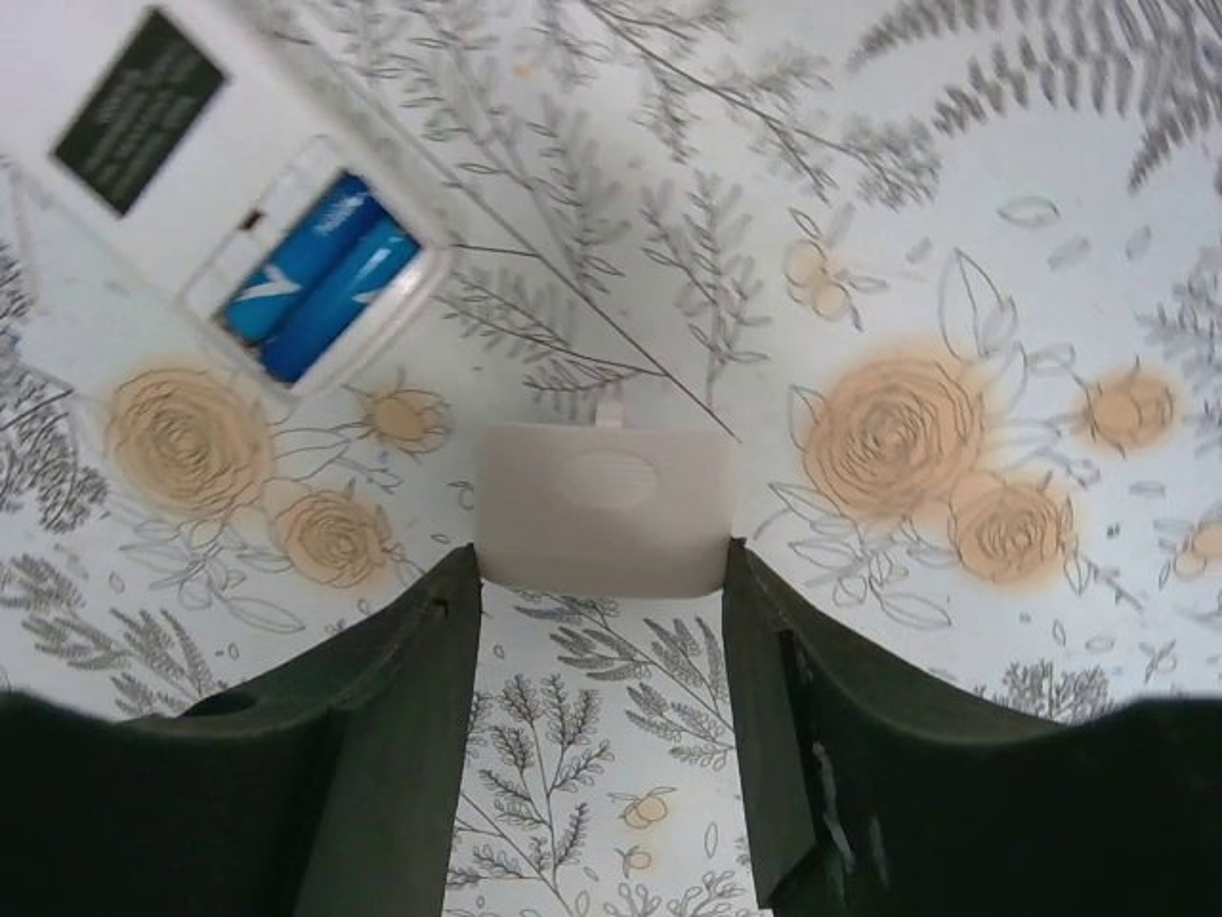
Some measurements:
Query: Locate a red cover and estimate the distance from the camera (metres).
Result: This photo doesn't show any red cover.
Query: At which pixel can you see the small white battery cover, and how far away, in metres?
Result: (604, 509), 0.147 m
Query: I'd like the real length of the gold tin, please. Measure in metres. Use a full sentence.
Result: I'd need a view that shows the gold tin, and this one doesn't.
